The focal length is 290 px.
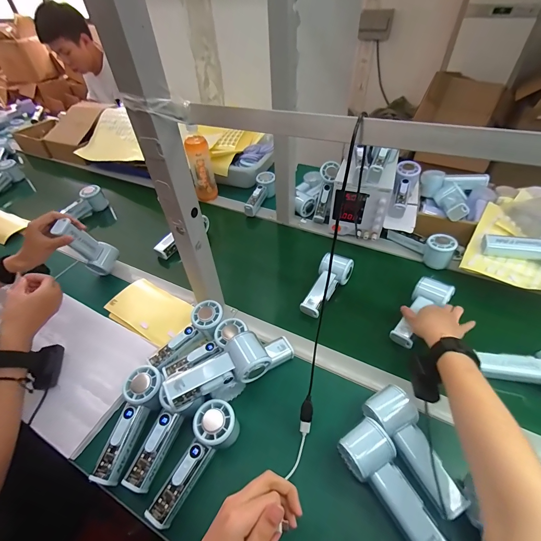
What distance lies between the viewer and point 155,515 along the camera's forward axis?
35.7 cm

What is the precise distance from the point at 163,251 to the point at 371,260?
52.3 centimetres

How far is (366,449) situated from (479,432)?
0.13 m

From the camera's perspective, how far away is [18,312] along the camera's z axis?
48.2 cm

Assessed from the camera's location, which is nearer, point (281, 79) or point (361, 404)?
point (361, 404)

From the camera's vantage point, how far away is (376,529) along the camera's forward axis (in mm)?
361

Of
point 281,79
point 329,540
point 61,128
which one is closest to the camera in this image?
point 329,540

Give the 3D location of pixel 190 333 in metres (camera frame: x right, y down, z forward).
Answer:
(-0.141, 0.112, 0.517)

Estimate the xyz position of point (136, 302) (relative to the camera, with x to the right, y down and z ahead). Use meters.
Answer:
(-0.296, 0.071, 0.643)

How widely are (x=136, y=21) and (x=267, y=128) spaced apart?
0.15 metres

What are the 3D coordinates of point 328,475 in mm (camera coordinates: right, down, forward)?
(80, 284, 404)

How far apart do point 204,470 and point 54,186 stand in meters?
1.32

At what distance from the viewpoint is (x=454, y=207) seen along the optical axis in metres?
0.65

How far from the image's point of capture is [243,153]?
3.059 feet

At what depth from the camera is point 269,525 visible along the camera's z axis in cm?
26.4

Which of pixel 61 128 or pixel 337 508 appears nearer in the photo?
pixel 337 508

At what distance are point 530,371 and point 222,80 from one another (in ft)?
3.75

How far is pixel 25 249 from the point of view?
22.93 inches

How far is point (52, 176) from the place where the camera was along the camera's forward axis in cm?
125.2

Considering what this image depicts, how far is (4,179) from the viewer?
105.5 cm

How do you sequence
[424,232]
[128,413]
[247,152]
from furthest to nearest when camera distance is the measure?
1. [247,152]
2. [424,232]
3. [128,413]

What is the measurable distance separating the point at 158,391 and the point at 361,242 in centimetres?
55.5

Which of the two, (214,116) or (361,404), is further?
(361,404)
